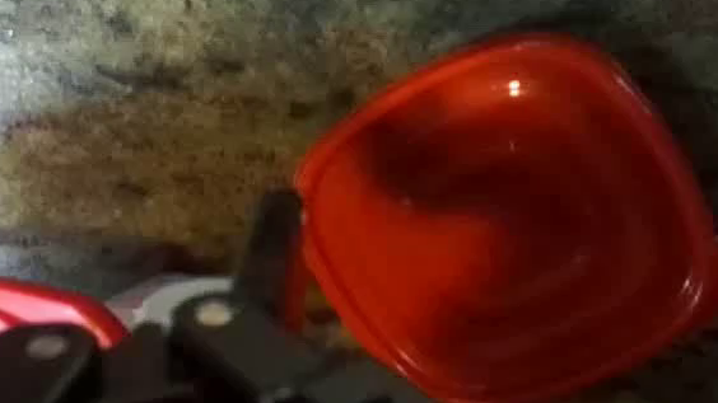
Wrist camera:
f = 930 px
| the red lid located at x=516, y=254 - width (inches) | 6.2 |
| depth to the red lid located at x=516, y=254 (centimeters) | 40.1 |
